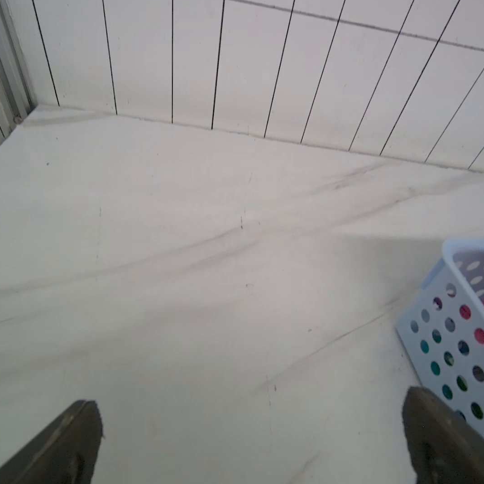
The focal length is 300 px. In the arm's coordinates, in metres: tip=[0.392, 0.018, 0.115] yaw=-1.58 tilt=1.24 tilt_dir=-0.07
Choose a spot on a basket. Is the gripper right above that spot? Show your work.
Basket: at (458, 347)
Spot straight below the gripper: (200, 469)
Error right in the picture ≈ 0.156 m
Error up in the picture ≈ 0.056 m
Picture right, in the arm's axes = (cos(yaw), sin(yaw)) = (cos(-1.58), sin(-1.58)) = (-0.009, -1.000)
Picture up, in the arm's axes = (-sin(yaw), cos(yaw)) = (1.000, -0.009)
Move = error right · picture right + error up · picture up = 0.156 · (-0.009, -1.000) + 0.056 · (1.000, -0.009) = (0.055, -0.157) m
Goal = tip + move = (0.392, 0.018) + (0.055, -0.157) = (0.447, -0.139) m
Length of the move = √(0.055² + (-0.157)²) = 0.166 m
Lined up (within 0.02 m)? 0.166 ≥ 0.02, so no
